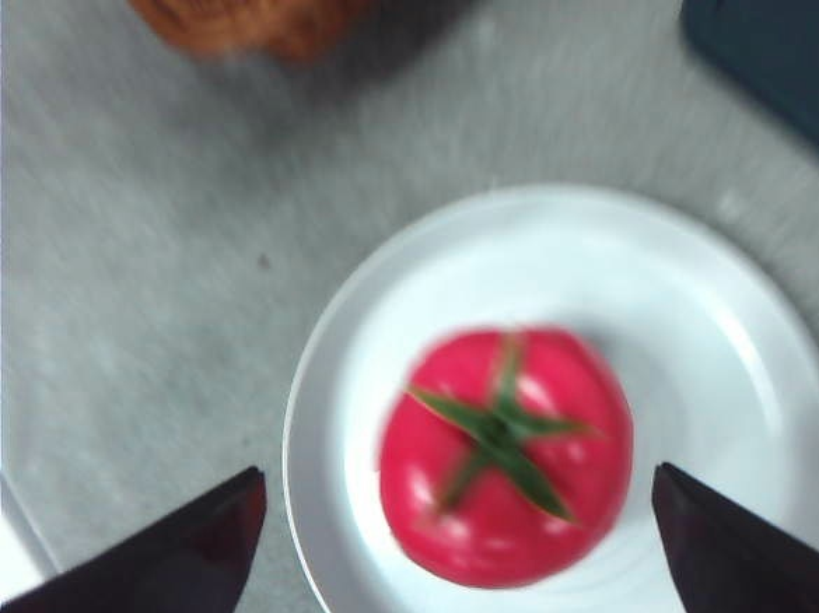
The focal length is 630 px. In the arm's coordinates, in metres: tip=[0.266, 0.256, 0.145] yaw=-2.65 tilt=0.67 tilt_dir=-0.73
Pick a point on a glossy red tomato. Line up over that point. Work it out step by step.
Glossy red tomato: pixel (504, 455)
Going straight down, the gripper lands at: (510, 488)
Error right in the image ≈ -0.002 m
Error up in the image ≈ 0.009 m
Image right, in the arm's axes = (cos(yaw), sin(yaw)) = (cos(-2.65), sin(-2.65)) = (-0.882, -0.472)
Image up, in the arm's axes = (-sin(yaw), cos(yaw)) = (0.472, -0.882)
Move = error right × image right + error up × image up = -0.002 × (-0.882, -0.472) + 0.009 × (0.472, -0.882) = (0.006, -0.007) m
Goal = tip + move = (0.266, 0.256) + (0.006, -0.007) = (0.272, 0.249) m
Distance to move = √(0.006² + (-0.007)²) = 0.009 m
Already lined up (within 0.02 m)? 0.009 < 0.02, so yes
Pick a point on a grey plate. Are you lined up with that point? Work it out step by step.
Grey plate: pixel (742, 350)
Going straight down, the gripper lands at: (510, 488)
Error right in the image ≈ 0.070 m
Error up in the image ≈ 0.046 m
Image right, in the arm's axes = (cos(yaw), sin(yaw)) = (cos(-2.65), sin(-2.65)) = (-0.882, -0.472)
Image up, in the arm's axes = (-sin(yaw), cos(yaw)) = (0.472, -0.882)
Move = error right × image right + error up × image up = 0.070 × (-0.882, -0.472) + 0.046 × (0.472, -0.882) = (-0.040, -0.074) m
Goal = tip + move = (0.266, 0.256) + (-0.040, -0.074) = (0.226, 0.182) m
Distance to move = √((-0.040)² + (-0.074)²) = 0.084 m
Lined up (within 0.02 m)? 0.084 ≥ 0.02, so no
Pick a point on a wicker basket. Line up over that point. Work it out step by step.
Wicker basket: pixel (252, 21)
Going straight down, the gripper lands at: (510, 488)
Error right in the image ≈ -0.088 m
Error up in the image ≈ 0.158 m
Image right, in the arm's axes = (cos(yaw), sin(yaw)) = (cos(-2.65), sin(-2.65)) = (-0.882, -0.472)
Image up, in the arm's axes = (-sin(yaw), cos(yaw)) = (0.472, -0.882)
Move = error right × image right + error up × image up = -0.088 × (-0.882, -0.472) + 0.158 × (0.472, -0.882) = (0.152, -0.098) m
Goal = tip + move = (0.266, 0.256) + (0.152, -0.098) = (0.418, 0.158) m
Distance to move = √(0.152² + (-0.098)²) = 0.181 m
Already lined up (within 0.02 m)? 0.181 ≥ 0.02, so no
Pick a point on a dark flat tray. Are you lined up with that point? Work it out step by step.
Dark flat tray: pixel (812, 70)
Going straight down, the gripper lands at: (510, 488)
Error right in the image ≈ 0.103 m
Error up in the image ≈ 0.147 m
Image right, in the arm's axes = (cos(yaw), sin(yaw)) = (cos(-2.65), sin(-2.65)) = (-0.882, -0.472)
Image up, in the arm's axes = (-sin(yaw), cos(yaw)) = (0.472, -0.882)
Move = error right × image right + error up × image up = 0.103 × (-0.882, -0.472) + 0.147 × (0.472, -0.882) = (-0.021, -0.178) m
Goal = tip + move = (0.266, 0.256) + (-0.021, -0.178) = (0.245, 0.078) m
Distance to move = √((-0.021)² + (-0.178)²) = 0.179 m
Lined up (within 0.02 m)? 0.179 ≥ 0.02, so no
